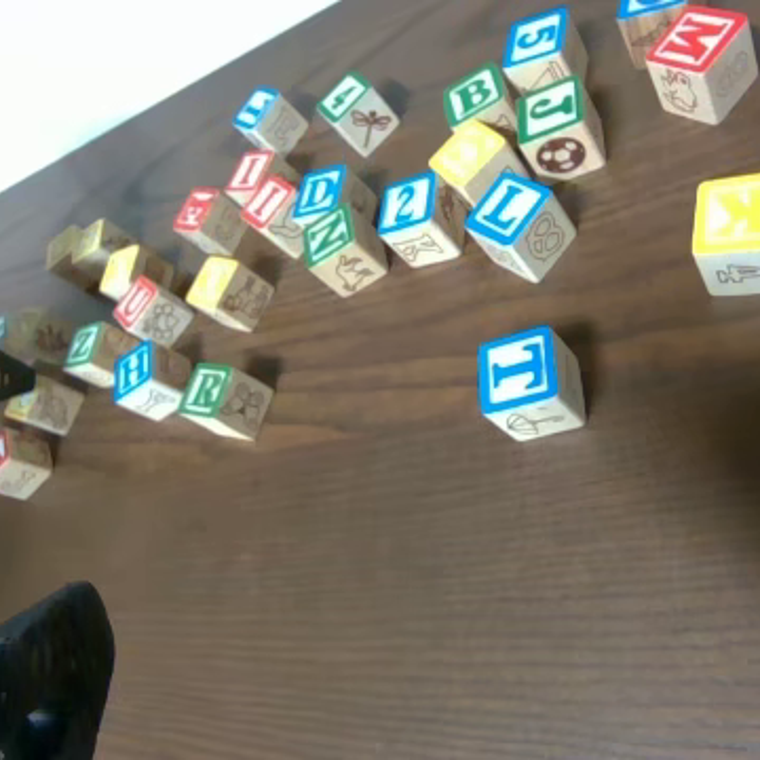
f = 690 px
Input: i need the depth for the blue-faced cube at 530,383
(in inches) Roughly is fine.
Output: 10
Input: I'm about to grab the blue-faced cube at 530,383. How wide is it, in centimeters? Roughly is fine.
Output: 4
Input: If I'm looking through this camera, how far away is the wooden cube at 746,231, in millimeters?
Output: 226
